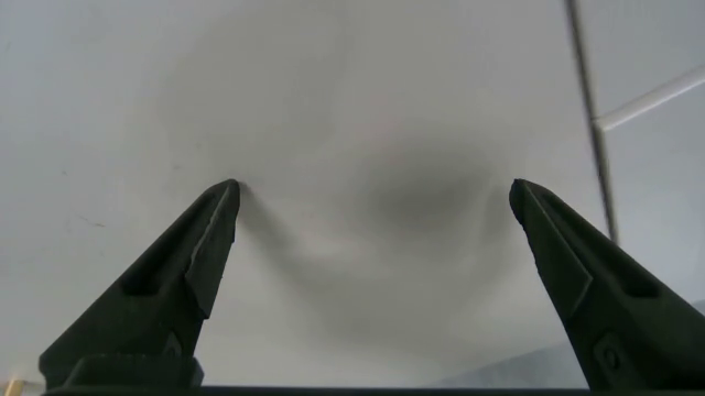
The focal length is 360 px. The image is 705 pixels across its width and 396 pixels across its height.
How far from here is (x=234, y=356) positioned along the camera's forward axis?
0.221 m

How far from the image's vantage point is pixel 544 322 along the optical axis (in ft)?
0.767

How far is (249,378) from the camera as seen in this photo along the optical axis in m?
0.241

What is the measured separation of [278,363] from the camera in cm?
23.2

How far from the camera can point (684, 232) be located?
7.02 inches

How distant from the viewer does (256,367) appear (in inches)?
9.18

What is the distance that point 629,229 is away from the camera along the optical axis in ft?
0.563

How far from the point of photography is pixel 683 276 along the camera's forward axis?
21.2 cm

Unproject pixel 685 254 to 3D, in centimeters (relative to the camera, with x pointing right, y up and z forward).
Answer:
(18.1, -2.9, 19.3)

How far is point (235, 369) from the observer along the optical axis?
0.230 m

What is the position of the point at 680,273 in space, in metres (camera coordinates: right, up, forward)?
(0.192, -0.042, 0.208)
